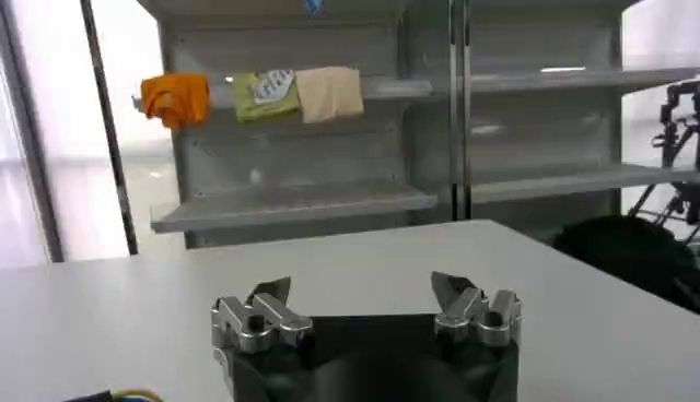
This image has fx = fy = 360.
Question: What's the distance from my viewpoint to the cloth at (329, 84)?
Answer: 43.1 inches

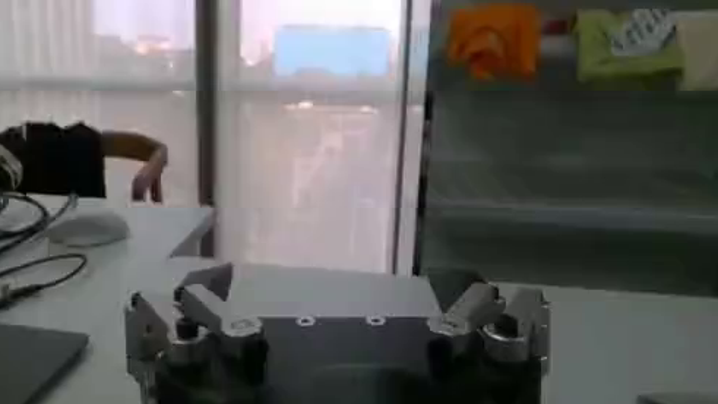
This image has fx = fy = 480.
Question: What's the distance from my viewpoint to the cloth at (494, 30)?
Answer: 39.2 inches

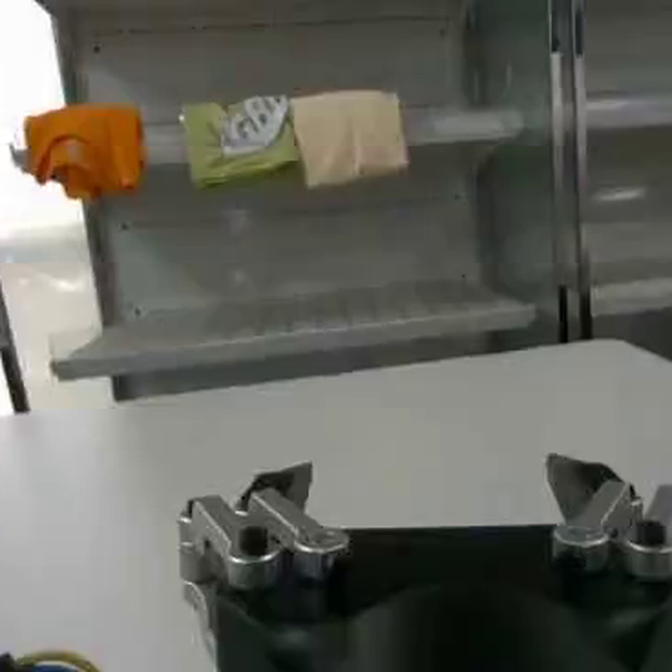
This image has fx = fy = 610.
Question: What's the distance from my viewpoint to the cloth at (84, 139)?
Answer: 39.6 inches

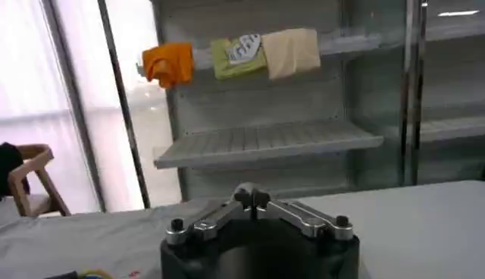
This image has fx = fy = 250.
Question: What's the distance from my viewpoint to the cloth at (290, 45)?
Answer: 35.1 inches

